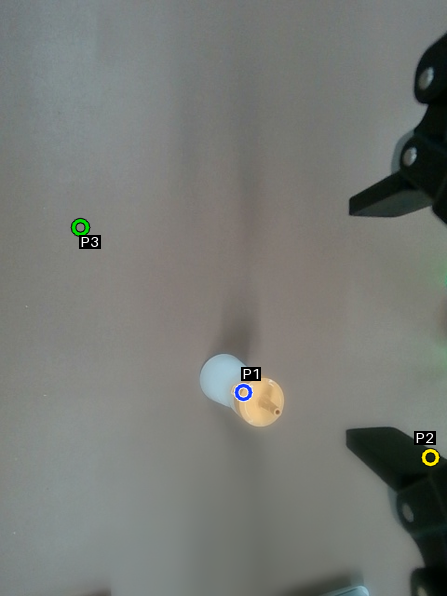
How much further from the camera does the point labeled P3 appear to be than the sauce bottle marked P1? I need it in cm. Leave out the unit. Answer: 10.0
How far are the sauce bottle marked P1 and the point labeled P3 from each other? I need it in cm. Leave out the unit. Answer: 31.0
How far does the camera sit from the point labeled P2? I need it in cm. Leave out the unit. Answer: 12.1
